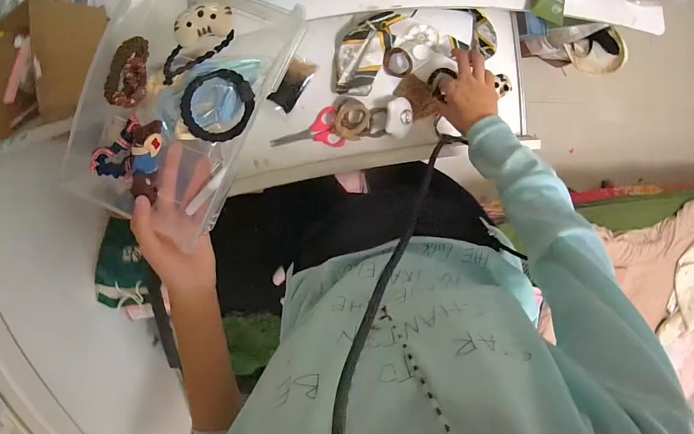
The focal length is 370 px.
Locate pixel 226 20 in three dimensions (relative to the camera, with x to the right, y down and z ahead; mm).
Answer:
(-100, -167, 265)

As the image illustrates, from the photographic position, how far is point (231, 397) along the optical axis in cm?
33.8

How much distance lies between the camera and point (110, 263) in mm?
869

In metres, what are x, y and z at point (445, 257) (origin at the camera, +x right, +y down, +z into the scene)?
(0.109, 0.044, 0.397)

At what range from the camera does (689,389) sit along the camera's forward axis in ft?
3.329

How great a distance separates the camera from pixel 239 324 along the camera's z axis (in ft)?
2.718

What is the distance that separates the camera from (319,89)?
52.7 cm

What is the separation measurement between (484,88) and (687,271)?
3.884 feet

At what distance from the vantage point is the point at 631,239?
869 mm

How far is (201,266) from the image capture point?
1.055 ft

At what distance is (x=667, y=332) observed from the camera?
1.002m

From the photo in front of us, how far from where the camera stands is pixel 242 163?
0.561m

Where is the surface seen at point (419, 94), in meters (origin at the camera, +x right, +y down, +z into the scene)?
(0.106, -0.187, 0.529)
